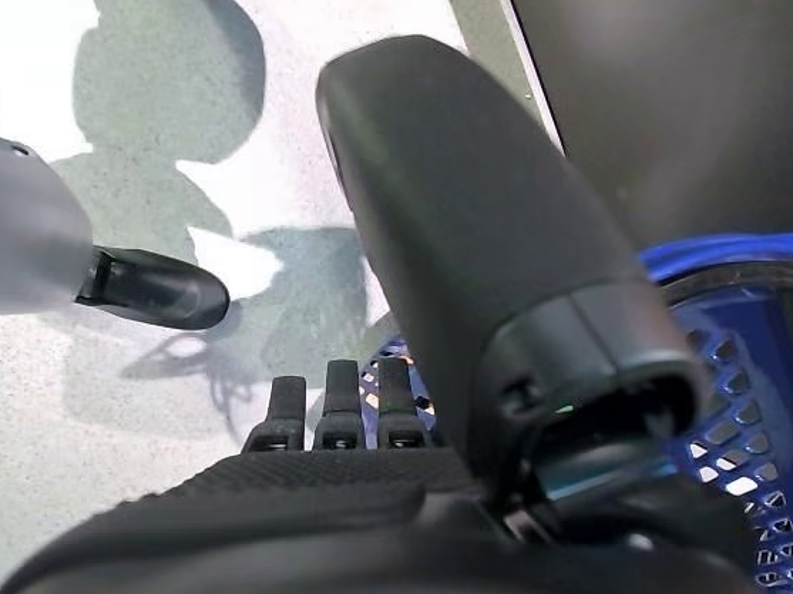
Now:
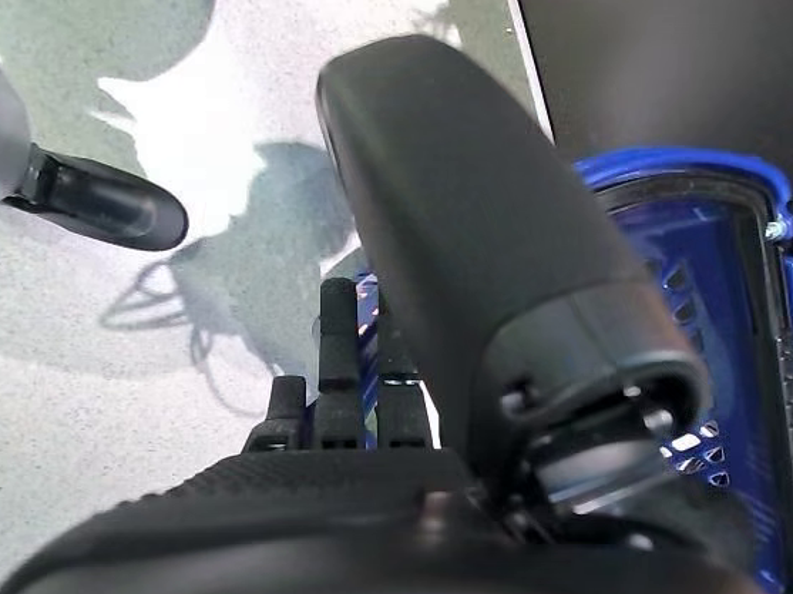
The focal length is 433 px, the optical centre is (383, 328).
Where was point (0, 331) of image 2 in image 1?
[54, 414]
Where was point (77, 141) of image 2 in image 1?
[126, 234]
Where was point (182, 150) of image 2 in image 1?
[223, 233]
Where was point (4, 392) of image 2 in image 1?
[56, 474]
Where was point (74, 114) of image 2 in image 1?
[124, 209]
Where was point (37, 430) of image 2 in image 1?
[86, 510]
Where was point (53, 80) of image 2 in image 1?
[105, 179]
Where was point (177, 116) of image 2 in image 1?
[218, 202]
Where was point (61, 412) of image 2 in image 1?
[109, 491]
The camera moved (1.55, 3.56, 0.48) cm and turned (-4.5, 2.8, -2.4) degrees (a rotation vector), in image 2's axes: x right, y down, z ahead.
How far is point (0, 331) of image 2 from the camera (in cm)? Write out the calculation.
Same point in image 1: (54, 414)
Lens distortion: small
Corrected for the turn = (54, 414) rotated by (4.5, -2.8, 2.4) degrees = (21, 367)
Disparity in y = 367 − 331 = 36 px
Pixels from centre = 367 − 328 = 39 px
Depth = (focal length × move down − pixels from centre × move ahead) ÷ disparity = (433 × 3.56 − 39 × 0.48) ÷ 36 = (1541.48 − 18.72) ÷ 36 = 1522.76 ÷ 36 = 42.3 cm
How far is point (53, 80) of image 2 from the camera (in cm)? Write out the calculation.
Same point in image 1: (105, 179)
Lens distortion: small
Corrected for the turn = (105, 179) rotated by (4.5, -2.8, 2.4) degrees = (72, 121)
Disparity in y = 121 − 80 = 41 px
Pixels from centre = 121 − 328 = -207 px
Depth = (focal length × move down − pixels from centre × move ahead) ÷ disparity = (433 × 3.56 − (-207) × 0.48) ÷ 41 = (1541.48 − (-99.36)) ÷ 41 = 1640.84 ÷ 41 = 40.0 cm
